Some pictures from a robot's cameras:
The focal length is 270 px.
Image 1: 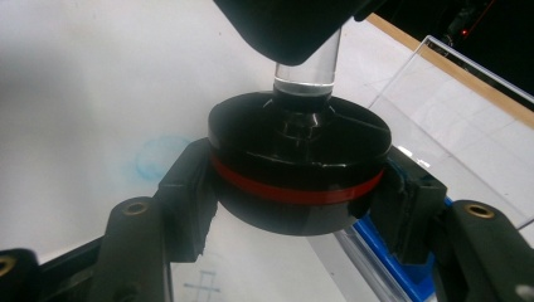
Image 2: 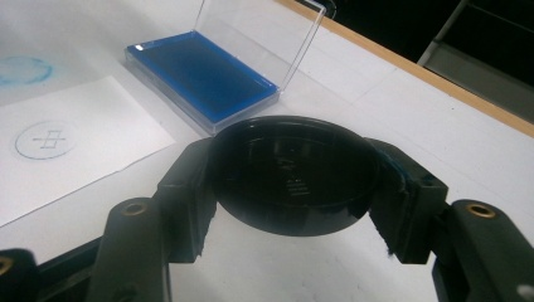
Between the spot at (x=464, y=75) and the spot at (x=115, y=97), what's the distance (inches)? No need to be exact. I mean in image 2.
Best guess: 66 inches.
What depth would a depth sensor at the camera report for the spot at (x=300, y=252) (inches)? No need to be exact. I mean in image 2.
Around 7 inches.
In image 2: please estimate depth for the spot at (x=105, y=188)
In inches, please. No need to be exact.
7 inches from the camera.
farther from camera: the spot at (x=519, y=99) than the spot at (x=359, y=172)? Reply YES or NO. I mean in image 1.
YES
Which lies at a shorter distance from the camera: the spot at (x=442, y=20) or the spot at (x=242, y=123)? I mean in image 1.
The spot at (x=242, y=123) sits closer.
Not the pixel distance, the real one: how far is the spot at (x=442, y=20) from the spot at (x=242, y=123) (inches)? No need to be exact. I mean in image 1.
I'd say 70 inches.
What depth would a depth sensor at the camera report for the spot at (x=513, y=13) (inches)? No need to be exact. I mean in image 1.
It's 54 inches away.
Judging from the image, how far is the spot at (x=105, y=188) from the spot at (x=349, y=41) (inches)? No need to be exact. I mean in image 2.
Roughly 15 inches.
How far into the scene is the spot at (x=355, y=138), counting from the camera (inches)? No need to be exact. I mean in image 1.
Maybe 3 inches.
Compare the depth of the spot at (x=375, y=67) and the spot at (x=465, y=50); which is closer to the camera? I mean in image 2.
That's the spot at (x=375, y=67).
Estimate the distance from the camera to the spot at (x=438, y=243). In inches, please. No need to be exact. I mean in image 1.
The camera is 3 inches from the spot at (x=438, y=243).
